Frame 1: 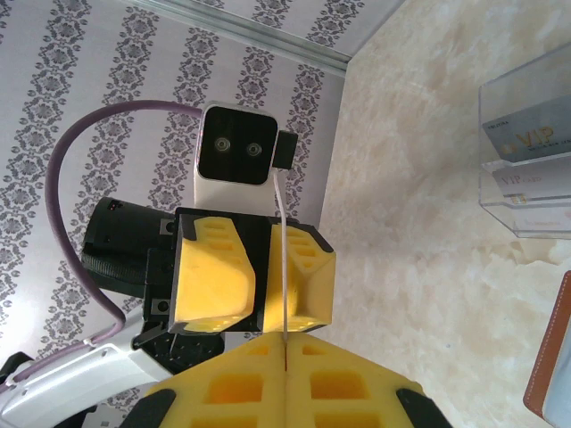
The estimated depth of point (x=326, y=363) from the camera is 7.3 cm.
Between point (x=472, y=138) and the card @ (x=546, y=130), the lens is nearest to the card @ (x=546, y=130).
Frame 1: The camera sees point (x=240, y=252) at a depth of 14.6 cm.
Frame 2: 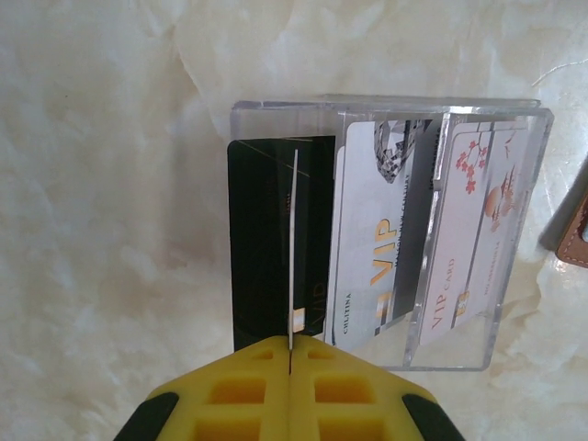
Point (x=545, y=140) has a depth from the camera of 15.5 cm.
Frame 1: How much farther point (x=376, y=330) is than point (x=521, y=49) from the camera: 14.1 cm.
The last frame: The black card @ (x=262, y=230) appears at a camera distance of 12.5 cm.
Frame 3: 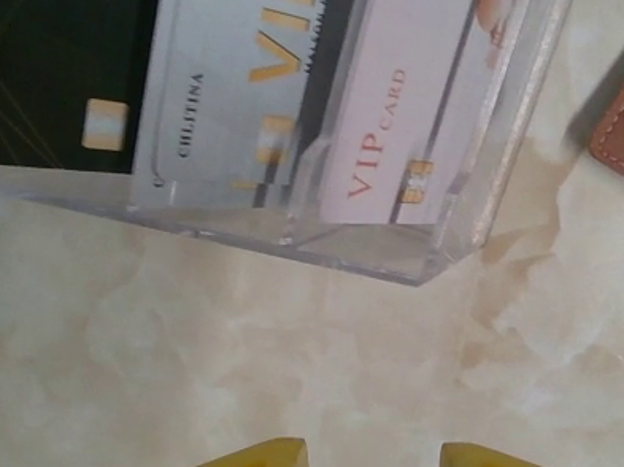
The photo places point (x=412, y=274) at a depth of 18.5 cm.
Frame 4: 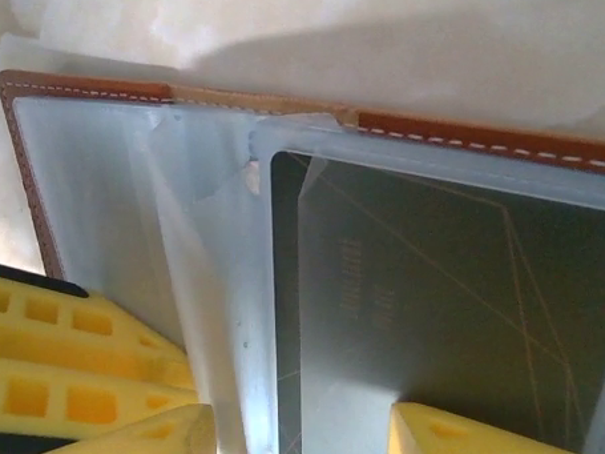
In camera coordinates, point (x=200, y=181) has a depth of 10.7 cm.
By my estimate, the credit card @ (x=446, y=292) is 7.9 cm from the camera.
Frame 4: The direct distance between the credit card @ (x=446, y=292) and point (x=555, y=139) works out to 2.7 cm.
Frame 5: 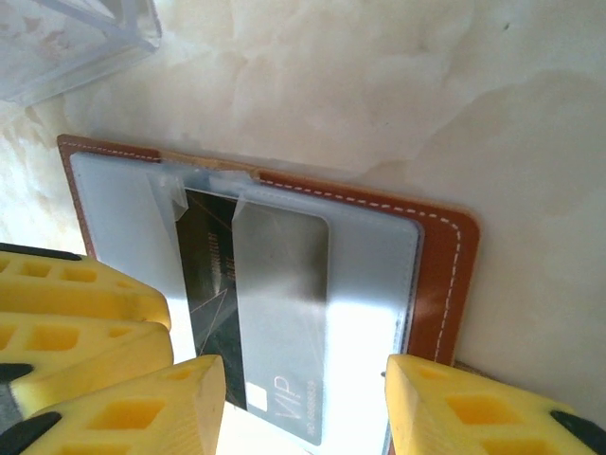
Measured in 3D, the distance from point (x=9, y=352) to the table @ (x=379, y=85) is 9.8 cm.
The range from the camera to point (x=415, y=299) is 8.9 cm.
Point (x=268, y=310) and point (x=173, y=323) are 5.5 cm apart.
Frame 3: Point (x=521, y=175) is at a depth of 17.7 cm.
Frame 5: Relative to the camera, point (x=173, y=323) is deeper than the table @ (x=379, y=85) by 6.9 cm.
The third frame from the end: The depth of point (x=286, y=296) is 20.2 cm.
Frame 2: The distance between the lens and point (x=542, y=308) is 18.1 cm.
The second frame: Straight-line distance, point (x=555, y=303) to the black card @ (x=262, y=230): 15.7 cm.
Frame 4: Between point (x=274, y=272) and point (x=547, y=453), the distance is 5.3 cm.
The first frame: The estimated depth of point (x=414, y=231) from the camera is 44.4 cm.
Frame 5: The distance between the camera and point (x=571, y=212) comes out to 6.9 cm.
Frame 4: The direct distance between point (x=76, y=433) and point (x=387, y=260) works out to 6.4 cm.
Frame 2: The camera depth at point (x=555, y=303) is 17.9 cm.
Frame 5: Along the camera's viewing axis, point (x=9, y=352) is 7.9 cm out.
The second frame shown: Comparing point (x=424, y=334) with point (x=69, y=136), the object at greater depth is point (x=69, y=136).
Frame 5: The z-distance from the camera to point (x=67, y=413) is 6.3 cm.
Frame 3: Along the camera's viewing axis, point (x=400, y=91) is 14.2 cm out.
